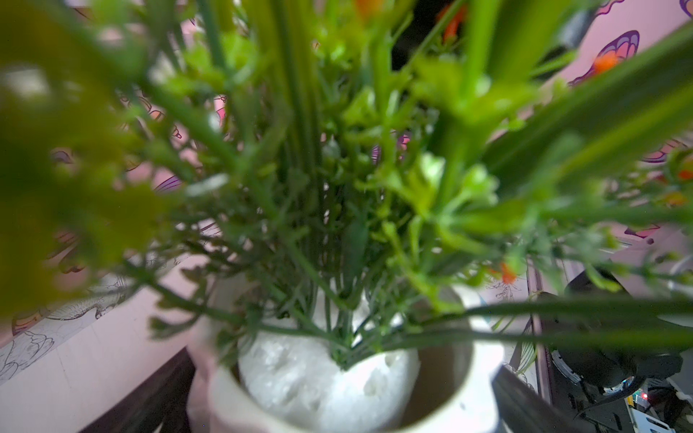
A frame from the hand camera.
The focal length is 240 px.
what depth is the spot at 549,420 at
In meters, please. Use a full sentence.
The camera is separated from the spot at 549,420 by 0.062 meters.
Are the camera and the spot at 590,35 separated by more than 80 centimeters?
no
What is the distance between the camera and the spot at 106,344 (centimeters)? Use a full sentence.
The estimated depth of the spot at 106,344 from the camera is 30.0 centimeters.
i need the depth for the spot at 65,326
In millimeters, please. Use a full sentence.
The spot at 65,326 is at a depth of 393 millimeters.
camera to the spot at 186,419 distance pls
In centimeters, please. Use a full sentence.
From the lens, the spot at 186,419 is about 7.7 centimeters away.
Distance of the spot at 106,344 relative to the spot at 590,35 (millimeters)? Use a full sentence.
Measured point to point, the spot at 590,35 and the spot at 106,344 are 766 millimeters apart.
